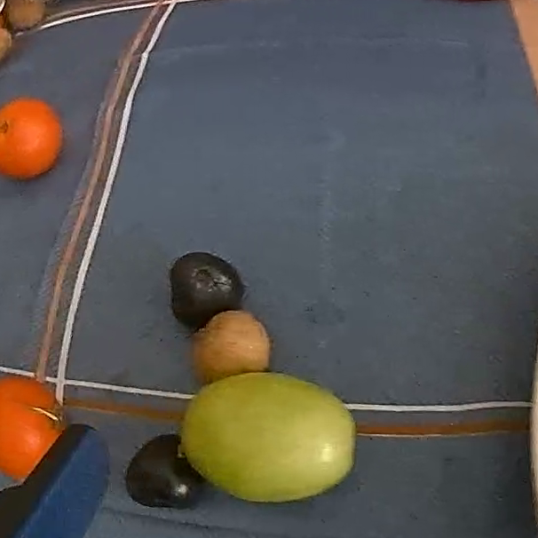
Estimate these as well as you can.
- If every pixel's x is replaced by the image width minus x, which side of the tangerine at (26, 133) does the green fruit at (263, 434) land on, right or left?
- Left.
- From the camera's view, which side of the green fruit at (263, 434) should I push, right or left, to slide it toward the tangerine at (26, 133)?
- Right.
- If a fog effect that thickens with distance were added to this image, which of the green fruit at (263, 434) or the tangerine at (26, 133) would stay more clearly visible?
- The green fruit.
